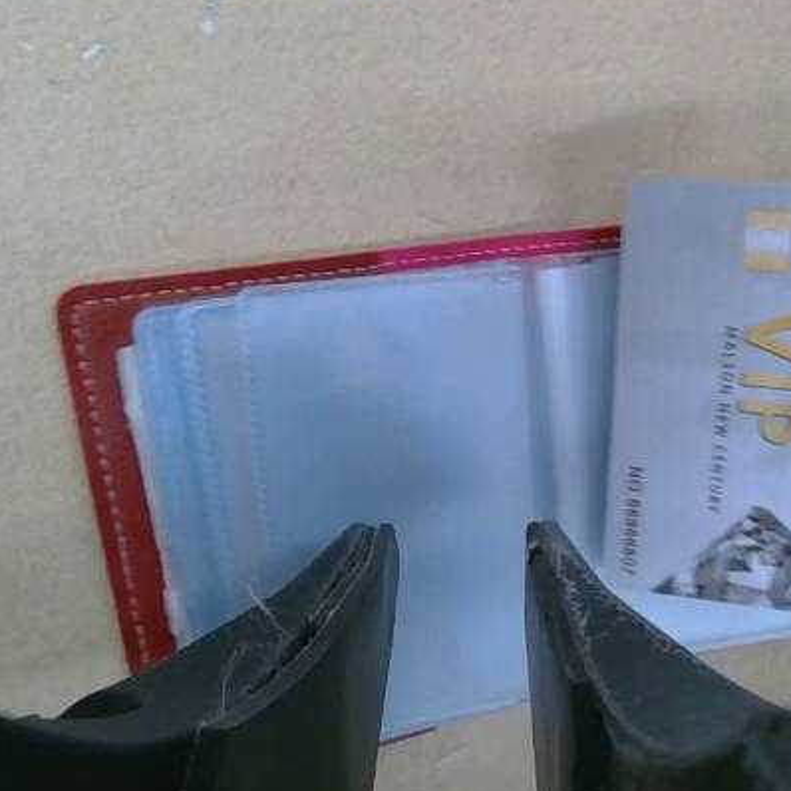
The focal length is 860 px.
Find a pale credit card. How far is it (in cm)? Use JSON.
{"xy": [772, 271], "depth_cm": 15.8}
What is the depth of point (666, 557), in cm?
17.6
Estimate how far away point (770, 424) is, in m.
0.165
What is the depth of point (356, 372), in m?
0.169
